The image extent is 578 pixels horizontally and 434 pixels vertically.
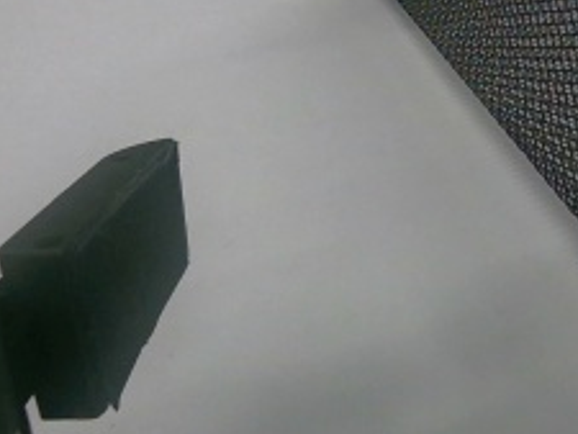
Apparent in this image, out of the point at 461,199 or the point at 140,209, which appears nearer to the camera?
the point at 140,209

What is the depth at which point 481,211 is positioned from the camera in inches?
7.66

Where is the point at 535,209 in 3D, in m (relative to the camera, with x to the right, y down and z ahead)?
(0.090, -0.003, 0.194)

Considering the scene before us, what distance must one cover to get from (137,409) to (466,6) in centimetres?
24.7

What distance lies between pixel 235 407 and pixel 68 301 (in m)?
0.089

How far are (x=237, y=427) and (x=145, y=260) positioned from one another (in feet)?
0.248

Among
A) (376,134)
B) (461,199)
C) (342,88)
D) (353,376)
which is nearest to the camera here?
(353,376)

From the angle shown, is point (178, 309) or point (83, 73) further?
point (83, 73)

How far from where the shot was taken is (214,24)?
0.924 ft

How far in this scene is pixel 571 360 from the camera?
15.6 cm

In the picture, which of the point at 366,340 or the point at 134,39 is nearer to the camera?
the point at 366,340

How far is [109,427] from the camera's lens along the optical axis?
152mm

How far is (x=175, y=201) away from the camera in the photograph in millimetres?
104

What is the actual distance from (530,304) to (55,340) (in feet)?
0.461

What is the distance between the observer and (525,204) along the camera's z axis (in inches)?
7.72

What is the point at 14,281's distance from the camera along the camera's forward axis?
75 mm

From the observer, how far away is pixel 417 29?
27.6cm

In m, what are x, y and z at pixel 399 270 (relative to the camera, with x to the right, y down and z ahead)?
(0.036, 0.017, 0.179)

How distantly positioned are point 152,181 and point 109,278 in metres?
0.019

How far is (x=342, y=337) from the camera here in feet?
0.542

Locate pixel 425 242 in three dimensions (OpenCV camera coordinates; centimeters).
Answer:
(4.7, 0.9, 18.7)

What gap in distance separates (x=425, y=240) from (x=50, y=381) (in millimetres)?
134

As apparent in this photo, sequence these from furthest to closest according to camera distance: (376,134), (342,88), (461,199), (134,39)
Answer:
(134,39), (342,88), (376,134), (461,199)
